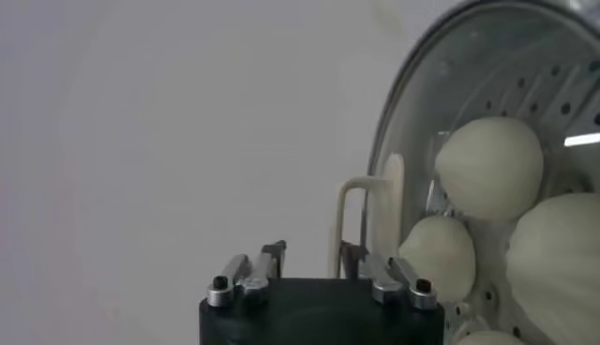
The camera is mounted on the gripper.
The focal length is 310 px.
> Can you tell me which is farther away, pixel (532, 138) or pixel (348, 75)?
pixel (348, 75)
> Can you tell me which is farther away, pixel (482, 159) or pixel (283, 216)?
pixel (283, 216)
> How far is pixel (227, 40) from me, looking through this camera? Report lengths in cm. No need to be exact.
51
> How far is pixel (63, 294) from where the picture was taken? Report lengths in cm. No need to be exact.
49
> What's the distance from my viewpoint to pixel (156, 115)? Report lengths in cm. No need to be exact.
52
